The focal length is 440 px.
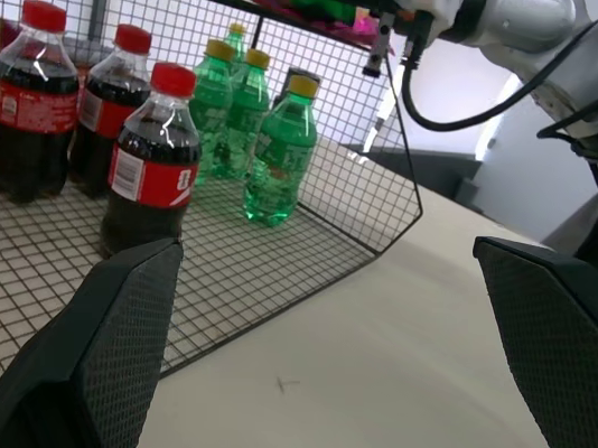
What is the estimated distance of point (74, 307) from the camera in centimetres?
6.7

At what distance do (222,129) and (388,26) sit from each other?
22.5 cm

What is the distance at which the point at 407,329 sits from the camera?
15.40 inches

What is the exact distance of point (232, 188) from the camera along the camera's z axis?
1.715 feet

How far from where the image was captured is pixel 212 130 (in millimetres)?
458

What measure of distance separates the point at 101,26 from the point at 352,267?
29.93 inches

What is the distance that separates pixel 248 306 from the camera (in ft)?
1.127

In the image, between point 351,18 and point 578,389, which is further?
point 351,18

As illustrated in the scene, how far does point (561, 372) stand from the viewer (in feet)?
0.240

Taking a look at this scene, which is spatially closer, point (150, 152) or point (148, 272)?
point (148, 272)

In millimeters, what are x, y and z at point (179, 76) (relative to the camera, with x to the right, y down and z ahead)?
(-79, -97, 285)

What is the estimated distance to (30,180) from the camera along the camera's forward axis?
33.7cm

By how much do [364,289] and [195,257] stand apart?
0.164m

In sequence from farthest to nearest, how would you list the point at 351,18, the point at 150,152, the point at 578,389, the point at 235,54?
the point at 235,54 > the point at 351,18 > the point at 150,152 > the point at 578,389

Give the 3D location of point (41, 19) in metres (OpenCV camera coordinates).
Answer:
(-0.182, -0.145, 0.298)

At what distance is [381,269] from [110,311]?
42.7 centimetres

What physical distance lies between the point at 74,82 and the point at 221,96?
6.08 inches

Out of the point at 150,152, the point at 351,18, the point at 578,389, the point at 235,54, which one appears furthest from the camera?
the point at 235,54

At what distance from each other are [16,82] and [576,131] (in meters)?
0.418

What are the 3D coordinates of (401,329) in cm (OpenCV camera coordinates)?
(8.9, 9.3, 38.8)

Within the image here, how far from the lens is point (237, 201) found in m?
0.502

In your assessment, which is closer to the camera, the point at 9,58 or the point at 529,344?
the point at 529,344

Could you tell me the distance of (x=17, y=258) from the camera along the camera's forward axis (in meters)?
0.300
